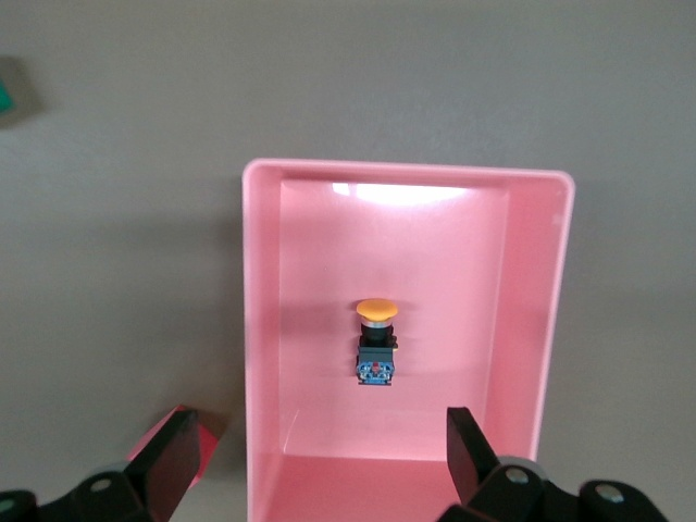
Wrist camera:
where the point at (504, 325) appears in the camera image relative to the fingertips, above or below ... above
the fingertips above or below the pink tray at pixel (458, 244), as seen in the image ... below
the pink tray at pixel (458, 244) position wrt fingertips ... 118 millimeters right; 49 millimeters up; 252 millimeters forward
